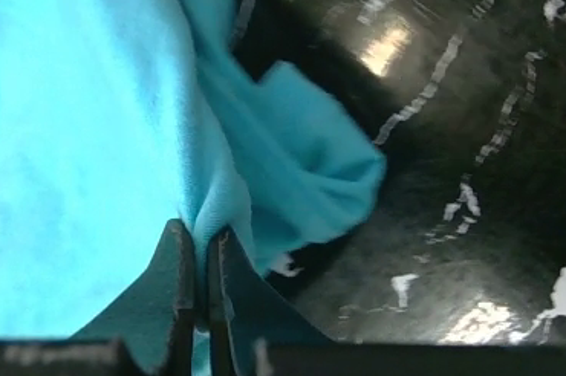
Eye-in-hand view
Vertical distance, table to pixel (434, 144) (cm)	0
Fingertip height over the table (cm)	7
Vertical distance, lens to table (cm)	19
